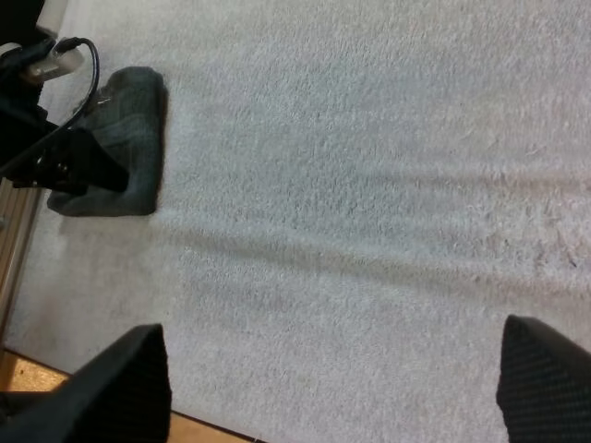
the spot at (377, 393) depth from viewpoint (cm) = 35.8
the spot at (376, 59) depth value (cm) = 42.4
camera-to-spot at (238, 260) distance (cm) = 44.7
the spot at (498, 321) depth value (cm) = 33.0
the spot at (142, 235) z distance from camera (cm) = 51.4
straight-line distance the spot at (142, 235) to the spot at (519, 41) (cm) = 34.6
